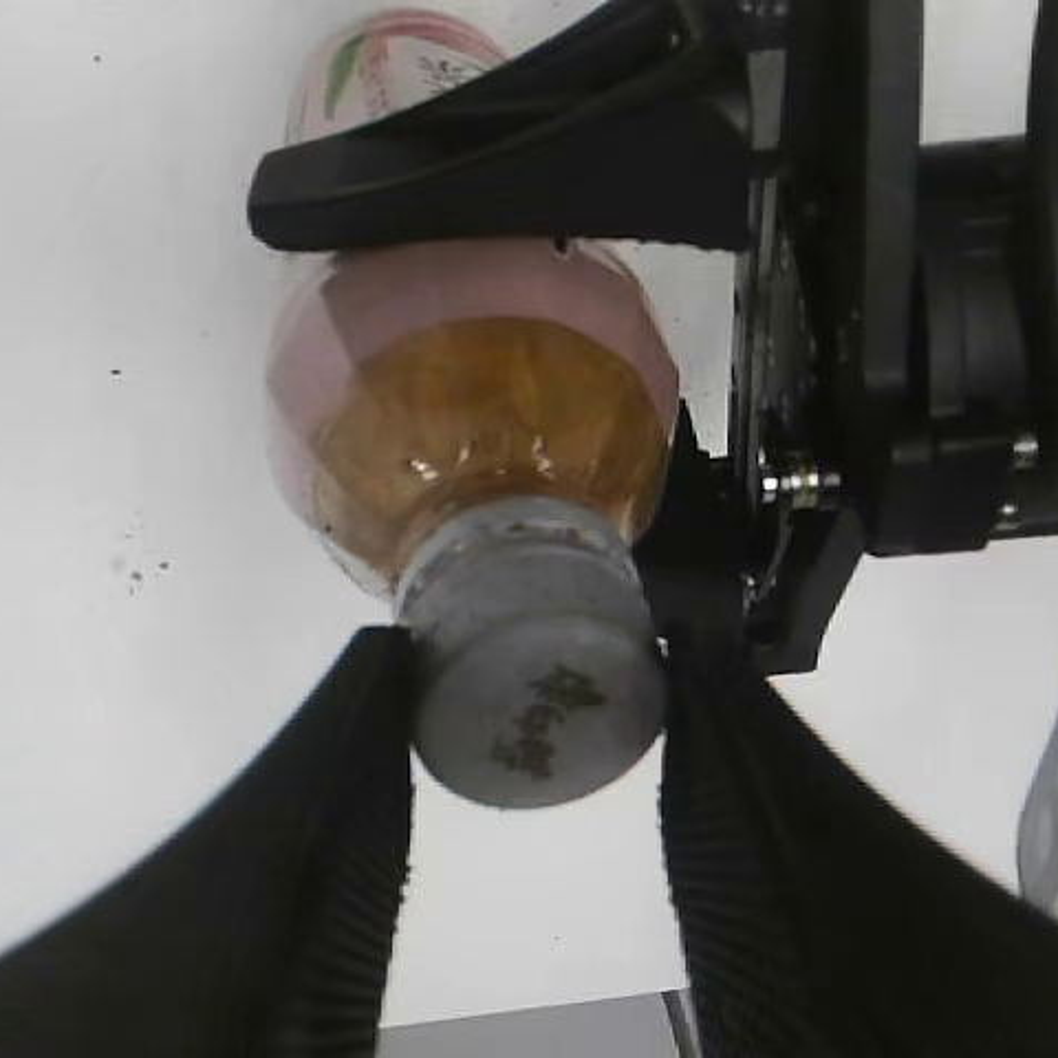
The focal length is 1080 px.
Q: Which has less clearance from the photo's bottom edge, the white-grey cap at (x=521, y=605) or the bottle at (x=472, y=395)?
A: the white-grey cap
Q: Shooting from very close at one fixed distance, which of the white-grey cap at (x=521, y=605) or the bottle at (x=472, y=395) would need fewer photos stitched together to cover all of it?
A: the white-grey cap
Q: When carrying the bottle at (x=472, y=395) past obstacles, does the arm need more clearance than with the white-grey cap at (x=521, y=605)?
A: yes
